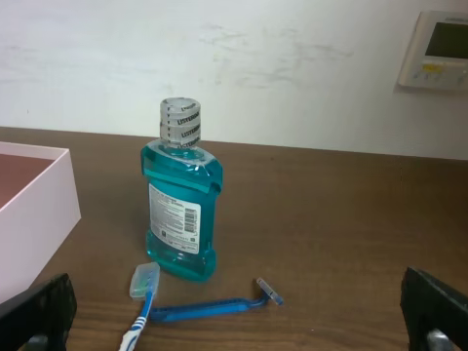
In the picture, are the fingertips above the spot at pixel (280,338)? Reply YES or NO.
YES.
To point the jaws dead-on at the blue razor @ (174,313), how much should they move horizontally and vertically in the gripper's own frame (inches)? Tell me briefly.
Move 1.8 in to the left and 5.9 in down.
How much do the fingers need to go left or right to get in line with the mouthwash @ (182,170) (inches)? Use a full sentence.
In the left-right direction, the mouthwash @ (182,170) is displaced from the claw by 1.4 in to the left.
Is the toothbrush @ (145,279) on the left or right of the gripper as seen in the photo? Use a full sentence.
The side of the gripper that the toothbrush @ (145,279) is on is the left.
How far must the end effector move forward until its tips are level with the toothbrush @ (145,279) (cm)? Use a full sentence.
The axial distance from the jaws to the toothbrush @ (145,279) is 16.0 cm.
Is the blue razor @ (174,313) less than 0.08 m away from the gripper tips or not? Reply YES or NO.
NO
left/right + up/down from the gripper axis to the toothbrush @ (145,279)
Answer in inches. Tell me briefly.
Move 3.1 in to the left and 5.7 in down.
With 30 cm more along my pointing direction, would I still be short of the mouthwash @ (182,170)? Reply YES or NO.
NO
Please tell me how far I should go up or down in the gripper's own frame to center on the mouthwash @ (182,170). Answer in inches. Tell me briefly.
You'd move 1.2 in down.
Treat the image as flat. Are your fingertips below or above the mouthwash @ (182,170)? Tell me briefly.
The fingertips appear below the mouthwash @ (182,170) in the image.
